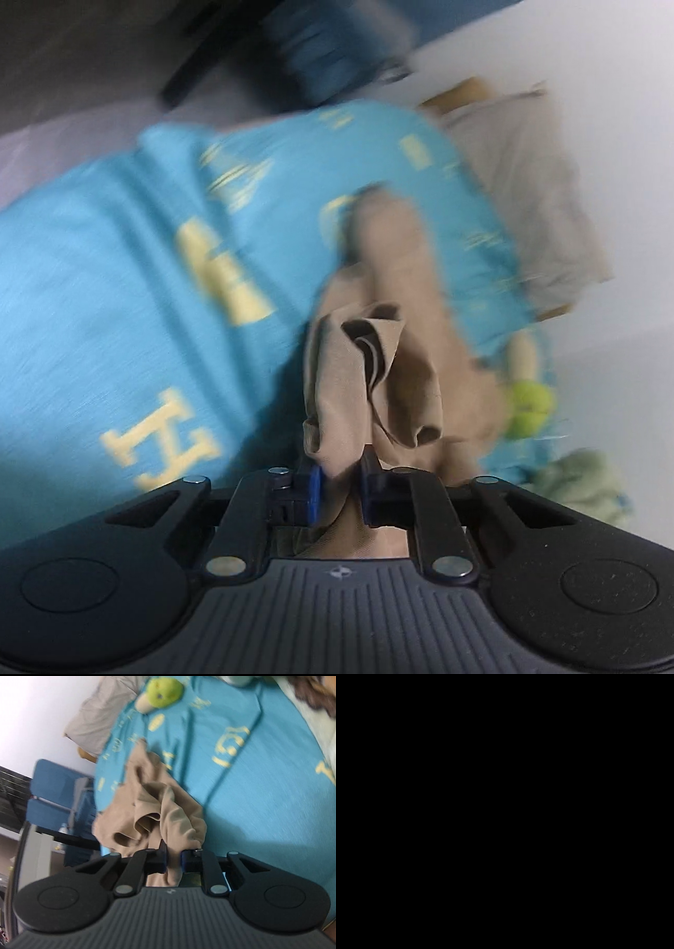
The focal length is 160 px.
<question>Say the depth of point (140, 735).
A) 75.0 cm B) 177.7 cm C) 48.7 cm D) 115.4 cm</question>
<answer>C)</answer>
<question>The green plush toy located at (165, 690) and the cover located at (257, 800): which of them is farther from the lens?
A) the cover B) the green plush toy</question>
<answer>B)</answer>
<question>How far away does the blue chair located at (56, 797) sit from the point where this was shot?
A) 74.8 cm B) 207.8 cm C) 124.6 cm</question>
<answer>C)</answer>
